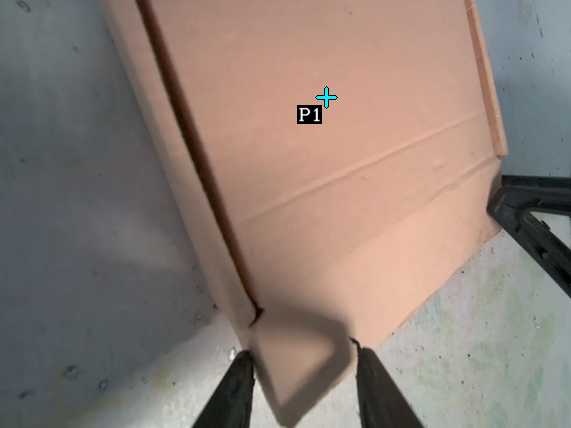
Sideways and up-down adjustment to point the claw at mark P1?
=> 0.009 m right; 0.073 m up
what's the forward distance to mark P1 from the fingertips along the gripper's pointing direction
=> 0.035 m
